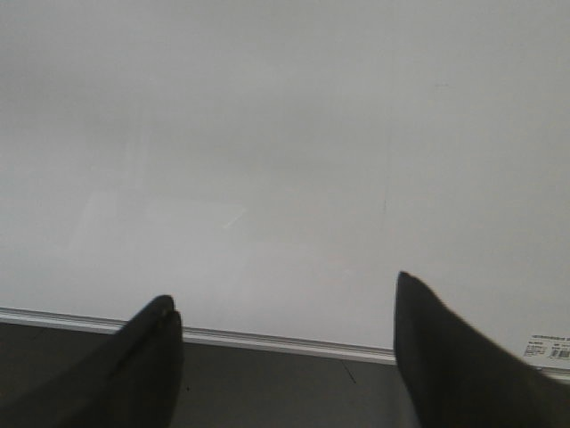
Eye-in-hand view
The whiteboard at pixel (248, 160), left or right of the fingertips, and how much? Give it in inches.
Best guess: 1.2 in left.
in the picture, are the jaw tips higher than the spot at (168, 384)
Yes.
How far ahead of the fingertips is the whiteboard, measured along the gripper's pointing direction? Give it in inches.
8.6 in from the fingertips.
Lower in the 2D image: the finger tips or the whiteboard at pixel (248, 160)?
In the 2D image, the finger tips appear lower than the whiteboard at pixel (248, 160).
